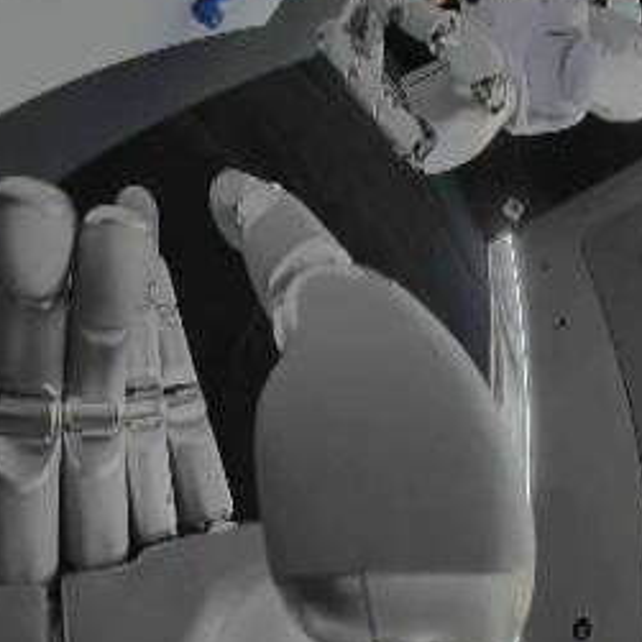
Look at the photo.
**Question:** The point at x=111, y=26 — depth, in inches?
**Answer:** Approx. 6.2 in.

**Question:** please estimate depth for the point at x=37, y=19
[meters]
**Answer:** Approx. 0.103 m.

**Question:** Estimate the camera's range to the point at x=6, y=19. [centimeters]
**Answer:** Approx. 8.7 cm.

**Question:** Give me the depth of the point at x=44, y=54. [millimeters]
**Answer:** Approx. 126 mm.

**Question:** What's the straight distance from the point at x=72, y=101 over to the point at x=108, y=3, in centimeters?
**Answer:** Approx. 9.8 cm.

